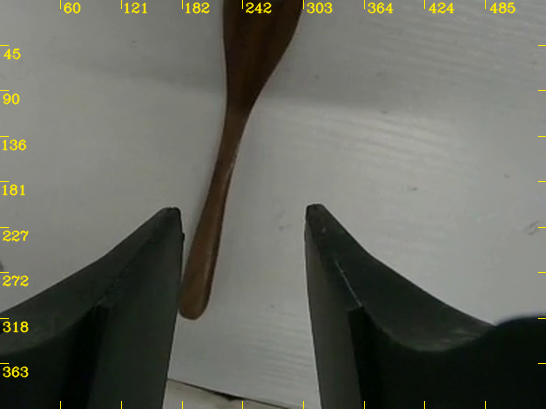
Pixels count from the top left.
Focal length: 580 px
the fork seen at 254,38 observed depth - 0.18 m
